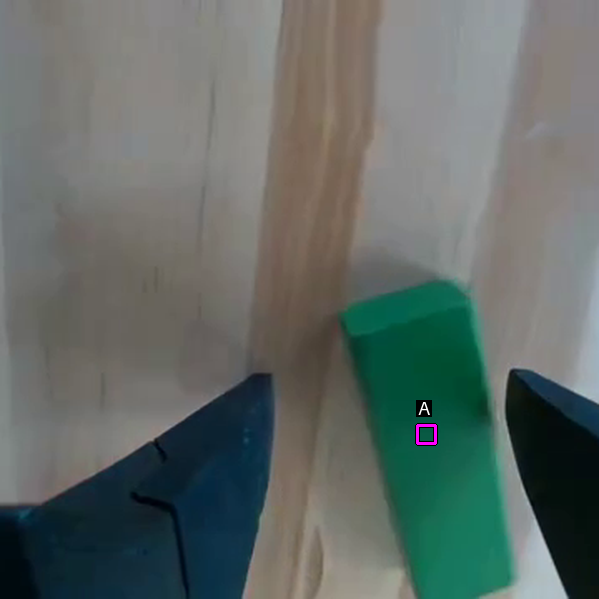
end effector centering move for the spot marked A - Right by 0.2 inches, then down by 0.4 inches.
